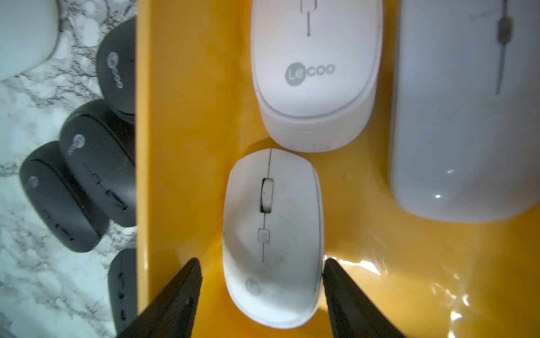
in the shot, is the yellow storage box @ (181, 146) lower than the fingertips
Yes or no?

no

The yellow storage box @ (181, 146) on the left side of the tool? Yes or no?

yes

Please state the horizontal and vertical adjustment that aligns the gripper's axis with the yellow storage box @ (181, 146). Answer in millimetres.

37 mm left / 58 mm up

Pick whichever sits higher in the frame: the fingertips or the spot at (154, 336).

the fingertips

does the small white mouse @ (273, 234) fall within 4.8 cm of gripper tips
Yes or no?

yes

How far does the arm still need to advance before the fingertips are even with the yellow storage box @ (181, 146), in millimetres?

roughly 15 mm

